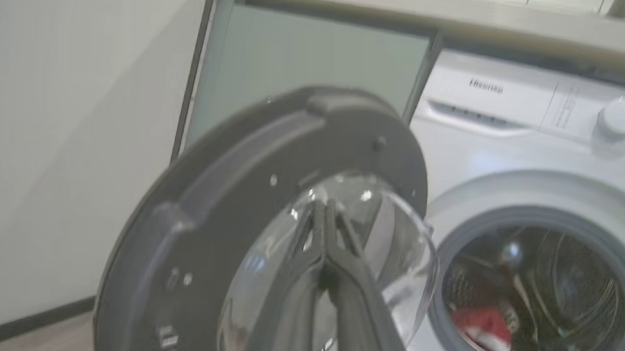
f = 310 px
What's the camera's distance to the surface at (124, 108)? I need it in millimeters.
711 mm
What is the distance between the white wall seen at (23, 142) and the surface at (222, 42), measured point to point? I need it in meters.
0.452 m
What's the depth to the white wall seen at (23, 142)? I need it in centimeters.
58.4 cm
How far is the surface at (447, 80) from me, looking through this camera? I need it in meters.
0.540 m
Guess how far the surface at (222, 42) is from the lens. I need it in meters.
0.779 m
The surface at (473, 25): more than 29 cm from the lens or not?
Yep
